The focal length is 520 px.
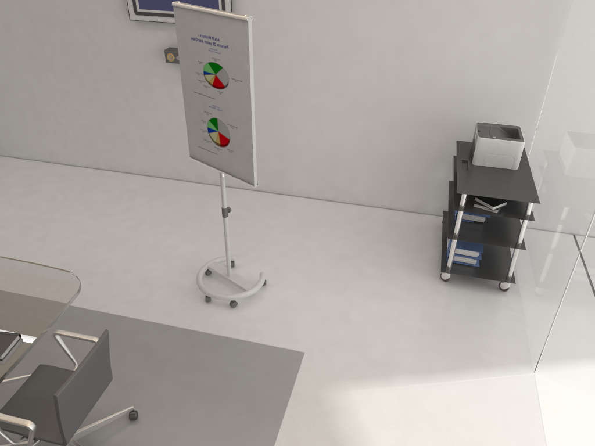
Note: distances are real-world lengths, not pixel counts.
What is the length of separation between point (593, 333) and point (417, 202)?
2.68m

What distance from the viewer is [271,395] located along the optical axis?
3238 millimetres

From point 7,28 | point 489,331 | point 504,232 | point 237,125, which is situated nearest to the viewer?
point 237,125

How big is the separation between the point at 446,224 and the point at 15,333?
11.6 ft

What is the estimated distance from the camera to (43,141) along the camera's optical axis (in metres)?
5.85

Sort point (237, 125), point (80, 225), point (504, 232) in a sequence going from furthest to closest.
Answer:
point (80, 225) → point (504, 232) → point (237, 125)

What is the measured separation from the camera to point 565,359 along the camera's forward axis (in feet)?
9.40

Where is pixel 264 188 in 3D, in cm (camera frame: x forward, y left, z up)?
(544, 35, 36)

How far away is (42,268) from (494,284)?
3340 millimetres

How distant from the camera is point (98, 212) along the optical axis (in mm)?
5061

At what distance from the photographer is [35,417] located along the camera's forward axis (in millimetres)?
2588

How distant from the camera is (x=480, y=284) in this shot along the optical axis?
4194 millimetres

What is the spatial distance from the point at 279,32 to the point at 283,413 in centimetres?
317

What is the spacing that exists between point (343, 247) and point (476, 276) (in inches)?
45.7

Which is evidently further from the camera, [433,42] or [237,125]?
[433,42]

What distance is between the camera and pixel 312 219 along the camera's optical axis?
5002 mm

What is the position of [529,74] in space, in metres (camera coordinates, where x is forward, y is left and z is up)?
(4.21, -1.89, 1.22)

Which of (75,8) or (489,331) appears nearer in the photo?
(489,331)

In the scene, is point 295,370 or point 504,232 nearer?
point 295,370

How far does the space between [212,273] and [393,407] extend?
1844 millimetres

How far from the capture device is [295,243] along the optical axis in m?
4.66

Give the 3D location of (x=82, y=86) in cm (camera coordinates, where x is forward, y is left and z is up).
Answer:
(535, 223, 141)

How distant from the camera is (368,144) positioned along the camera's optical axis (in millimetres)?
4885
